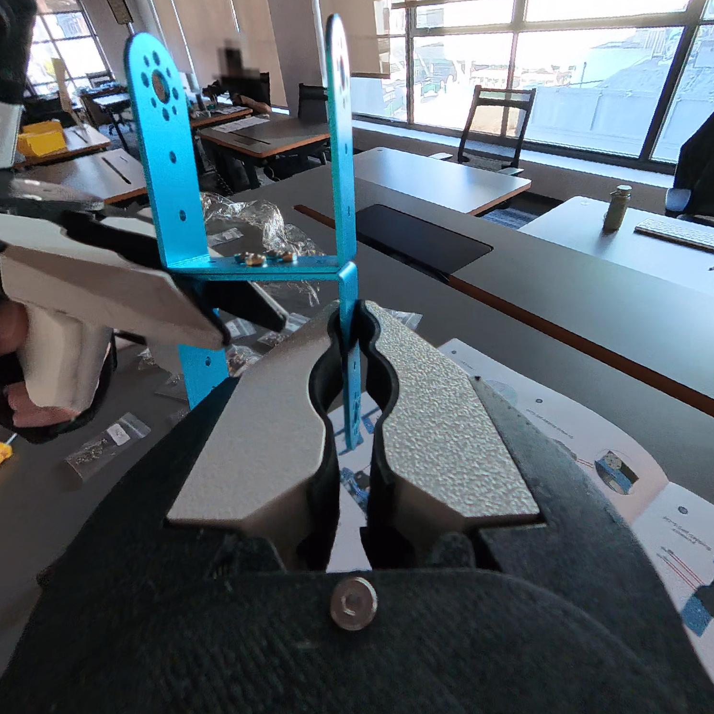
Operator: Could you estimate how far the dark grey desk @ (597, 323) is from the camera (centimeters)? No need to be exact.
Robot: Its depth is about 40 cm.
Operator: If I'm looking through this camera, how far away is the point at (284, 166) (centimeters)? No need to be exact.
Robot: It's 280 cm away.
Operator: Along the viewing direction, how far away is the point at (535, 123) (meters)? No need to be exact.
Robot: It's 3.25 m away.
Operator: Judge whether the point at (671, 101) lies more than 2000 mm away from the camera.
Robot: Yes
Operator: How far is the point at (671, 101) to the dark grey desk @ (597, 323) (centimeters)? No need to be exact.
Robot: Best guess: 329 cm.
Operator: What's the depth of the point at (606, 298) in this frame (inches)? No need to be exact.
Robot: I'd say 17 in.
